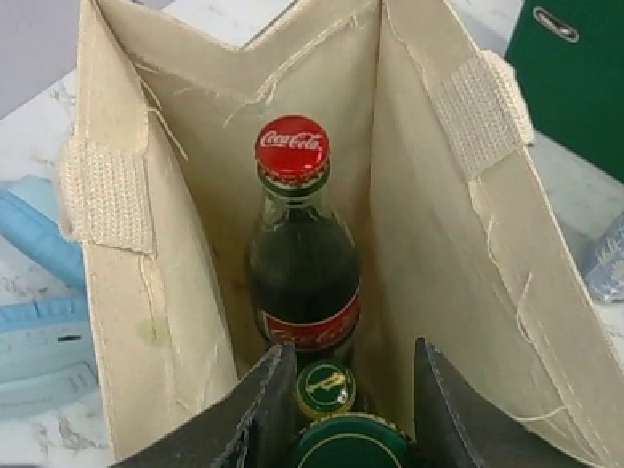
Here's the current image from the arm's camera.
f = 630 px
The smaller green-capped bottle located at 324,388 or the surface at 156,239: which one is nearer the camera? surface at 156,239
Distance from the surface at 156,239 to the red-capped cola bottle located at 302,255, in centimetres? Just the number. 8.9
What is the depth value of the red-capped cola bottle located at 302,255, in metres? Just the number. 0.295
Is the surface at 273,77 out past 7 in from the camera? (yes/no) Yes
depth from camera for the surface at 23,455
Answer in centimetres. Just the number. 45.7
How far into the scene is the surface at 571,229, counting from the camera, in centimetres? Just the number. 53.1
